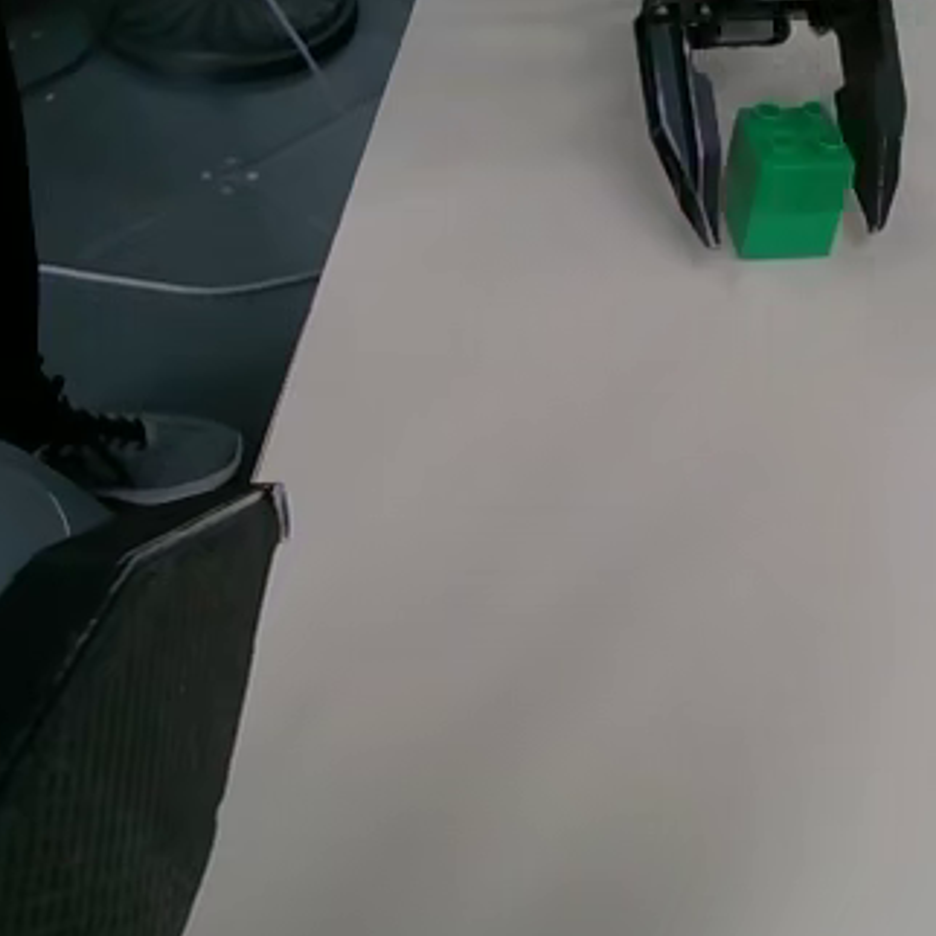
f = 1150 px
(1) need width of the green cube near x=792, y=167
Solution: 37 mm
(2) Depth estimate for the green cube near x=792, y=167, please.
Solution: 338 mm
